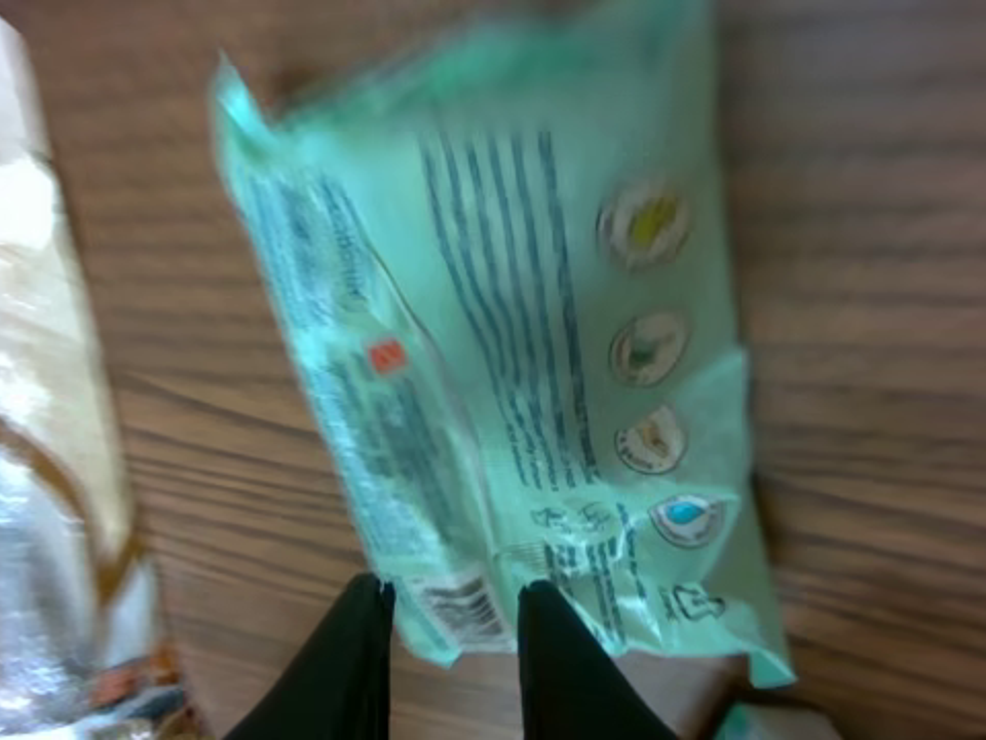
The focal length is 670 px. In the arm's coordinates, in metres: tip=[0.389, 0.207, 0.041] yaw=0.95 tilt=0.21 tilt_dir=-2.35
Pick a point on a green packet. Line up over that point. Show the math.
Green packet: pixel (475, 198)
Going straight down, the gripper lands at: (508, 491)
Offset right in the picture ≈ -0.006 m
Offset up in the picture ≈ 0.053 m
Picture right, in the arm's axes = (cos(yaw), sin(yaw)) = (cos(0.95), sin(0.95)) = (0.582, 0.813)
Picture up, in the arm's axes = (-sin(yaw), cos(yaw)) = (-0.813, 0.582)
Move = offset right × picture right + offset up × picture up = -0.006 × (0.582, 0.813) + 0.053 × (-0.813, 0.582) = (-0.047, 0.026) m
Target = tip + move = (0.389, 0.207) + (-0.047, 0.026) = (0.342, 0.233) m
Distance to move = √((-0.047)² + 0.026²) = 0.054 m
Already lined up (within 0.02 m)? 0.054 ≥ 0.02, so no
